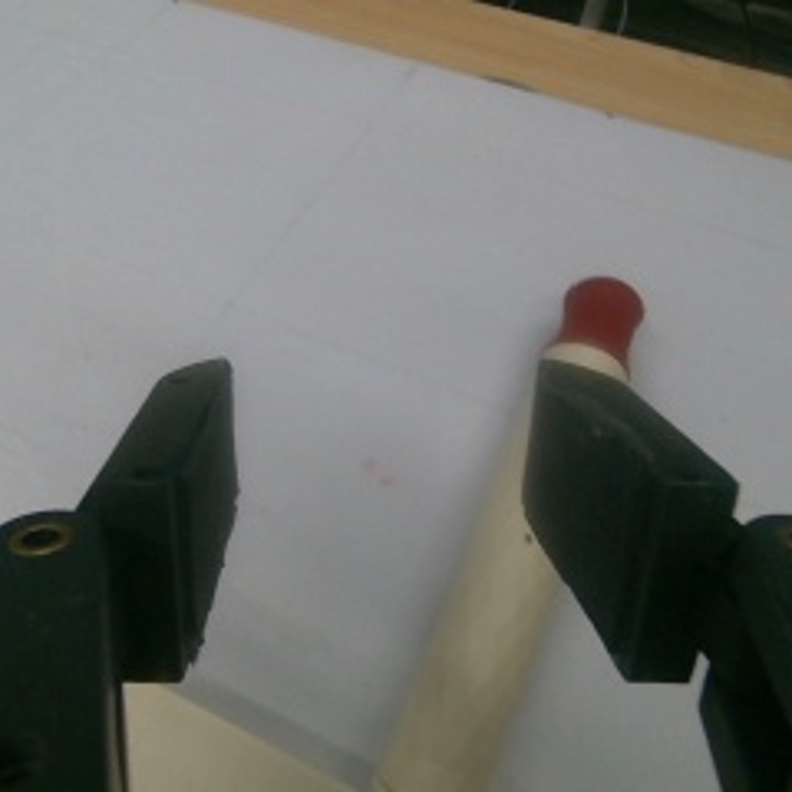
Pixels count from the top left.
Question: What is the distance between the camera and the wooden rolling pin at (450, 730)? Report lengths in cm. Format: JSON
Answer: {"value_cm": 14.7}

